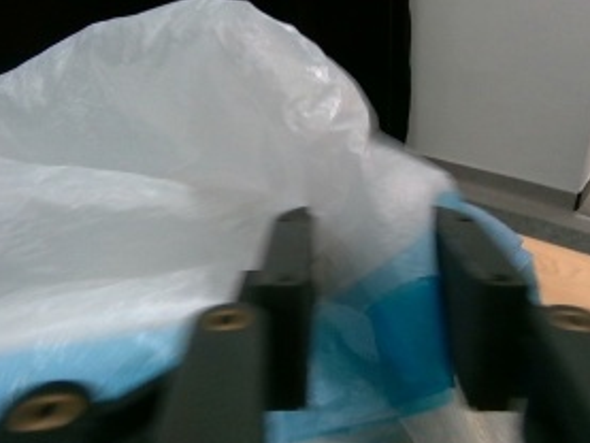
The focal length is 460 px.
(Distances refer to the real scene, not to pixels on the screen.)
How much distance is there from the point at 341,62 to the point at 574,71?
780 millimetres

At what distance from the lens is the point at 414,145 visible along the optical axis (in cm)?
201.7

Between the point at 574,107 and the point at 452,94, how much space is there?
446mm

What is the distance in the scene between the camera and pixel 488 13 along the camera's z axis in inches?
61.93

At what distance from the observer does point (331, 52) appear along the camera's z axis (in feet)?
5.096

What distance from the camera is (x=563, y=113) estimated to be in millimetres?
1555

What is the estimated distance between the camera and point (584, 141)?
5.073 feet

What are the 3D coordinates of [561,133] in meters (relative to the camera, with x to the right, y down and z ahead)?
(0.957, -0.318, 1.587)

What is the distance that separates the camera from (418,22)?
1752 millimetres

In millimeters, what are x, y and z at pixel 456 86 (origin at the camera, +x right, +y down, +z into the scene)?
(636, -531, 1767)

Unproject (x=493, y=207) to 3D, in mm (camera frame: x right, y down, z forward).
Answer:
(768, -54, 1739)

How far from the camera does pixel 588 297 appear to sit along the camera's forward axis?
1.311 feet

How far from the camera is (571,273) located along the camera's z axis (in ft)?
1.406

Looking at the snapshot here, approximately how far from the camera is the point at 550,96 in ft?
5.110

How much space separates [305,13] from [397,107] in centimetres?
61.6
